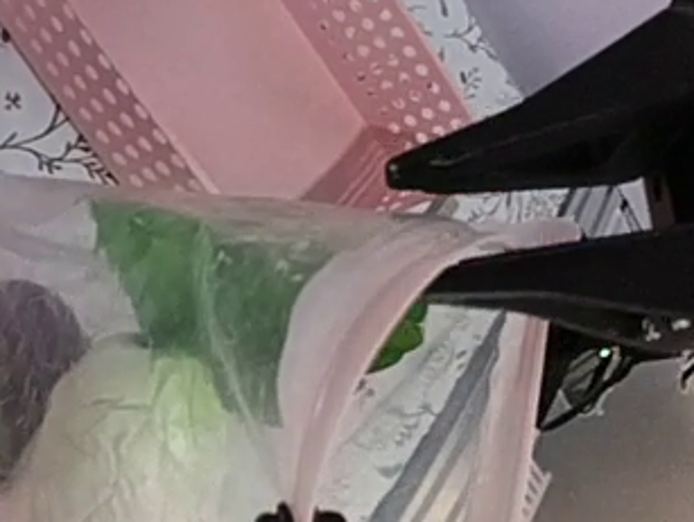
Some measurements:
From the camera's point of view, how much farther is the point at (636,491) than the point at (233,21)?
26 cm.

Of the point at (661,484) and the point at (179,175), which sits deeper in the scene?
The point at (661,484).

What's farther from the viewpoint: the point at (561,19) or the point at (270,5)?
The point at (561,19).

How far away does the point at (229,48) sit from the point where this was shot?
48 cm.

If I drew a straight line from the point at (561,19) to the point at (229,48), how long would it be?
38 cm.

